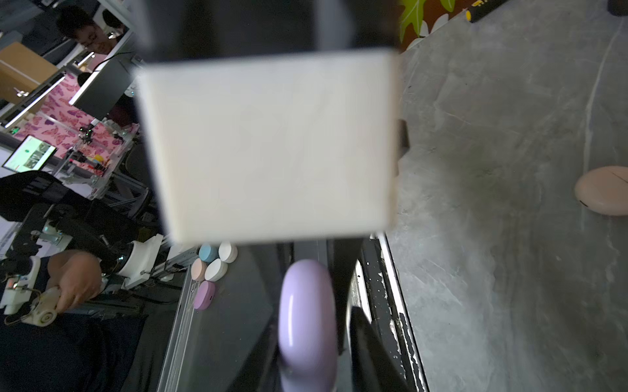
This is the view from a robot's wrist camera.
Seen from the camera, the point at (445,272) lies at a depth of 29 centimetres.
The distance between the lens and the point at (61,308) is 59 centimetres.
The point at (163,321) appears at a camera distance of 73 centimetres.
